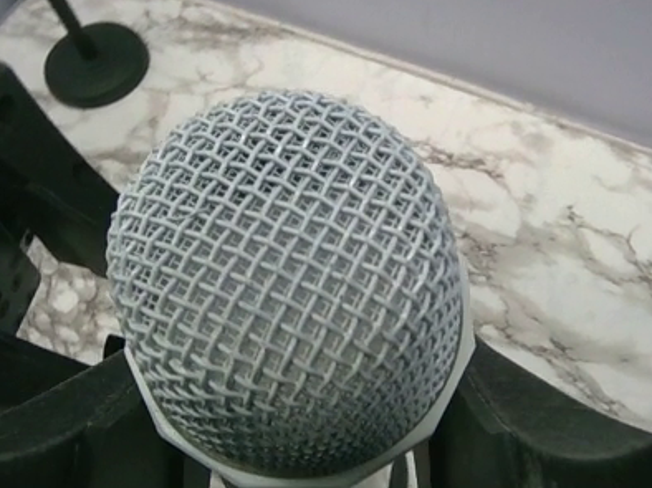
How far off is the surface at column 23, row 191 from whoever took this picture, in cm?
18.2 cm.

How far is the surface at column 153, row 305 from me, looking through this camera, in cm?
8.3 cm.

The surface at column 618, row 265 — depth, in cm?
51.7 cm.

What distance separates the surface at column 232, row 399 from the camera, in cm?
8.0 cm.

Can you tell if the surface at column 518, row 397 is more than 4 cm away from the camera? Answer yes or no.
Yes.

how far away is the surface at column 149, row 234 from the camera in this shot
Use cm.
8.5 cm.

